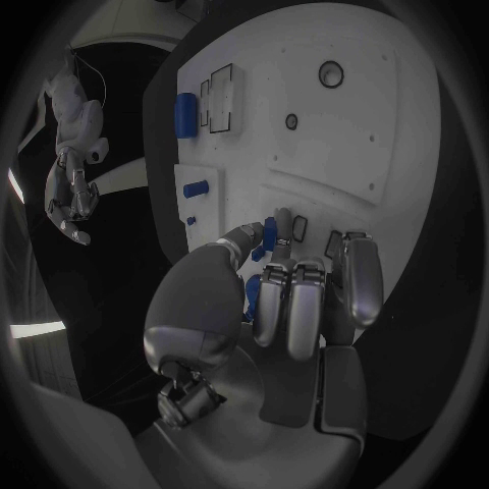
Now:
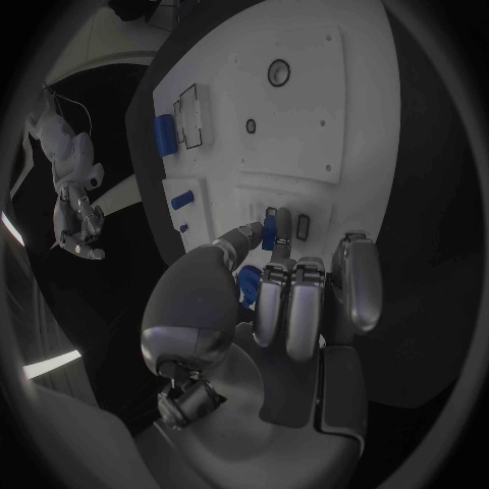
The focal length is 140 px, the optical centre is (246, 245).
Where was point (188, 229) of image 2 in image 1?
[196, 223]
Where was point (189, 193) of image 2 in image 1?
[204, 183]
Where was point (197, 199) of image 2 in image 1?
[212, 191]
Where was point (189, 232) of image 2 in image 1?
[197, 226]
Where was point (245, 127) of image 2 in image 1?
[284, 122]
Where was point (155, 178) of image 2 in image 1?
[166, 163]
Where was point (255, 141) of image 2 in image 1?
[293, 139]
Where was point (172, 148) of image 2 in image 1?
[192, 130]
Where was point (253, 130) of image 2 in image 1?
[293, 127]
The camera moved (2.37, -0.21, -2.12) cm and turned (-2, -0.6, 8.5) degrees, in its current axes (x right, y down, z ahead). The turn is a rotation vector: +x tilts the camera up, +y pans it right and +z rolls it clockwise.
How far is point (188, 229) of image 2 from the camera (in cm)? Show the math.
In image 1: (196, 223)
Lens distortion: small
Corrected for the turn = (196, 223) rotated by (2, 0.6, -8.5) degrees = (194, 226)
Parallax in x = 194 - 188 = 6 px, too small to triangulate
Depth ~ 28.6 cm
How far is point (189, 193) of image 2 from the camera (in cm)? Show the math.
In image 1: (204, 183)
Lens distortion: too large to triangulate
Depth ~ 22.0 cm
